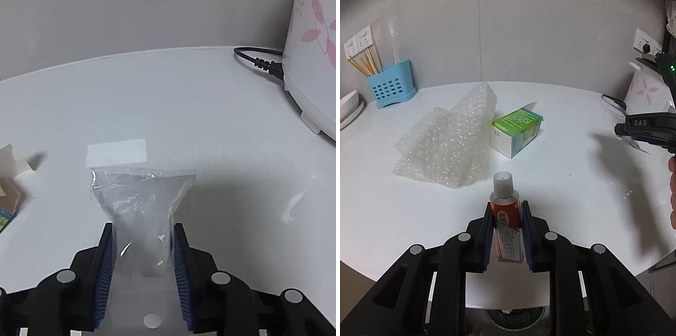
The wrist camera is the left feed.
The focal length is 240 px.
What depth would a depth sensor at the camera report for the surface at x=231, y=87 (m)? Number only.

0.306

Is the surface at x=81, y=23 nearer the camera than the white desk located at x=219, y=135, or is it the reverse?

white desk located at x=219, y=135

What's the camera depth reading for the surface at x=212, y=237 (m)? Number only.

0.192

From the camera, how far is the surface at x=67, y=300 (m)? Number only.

0.067

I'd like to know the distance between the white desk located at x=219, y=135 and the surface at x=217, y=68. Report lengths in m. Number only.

0.137

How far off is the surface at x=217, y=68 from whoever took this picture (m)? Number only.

0.333

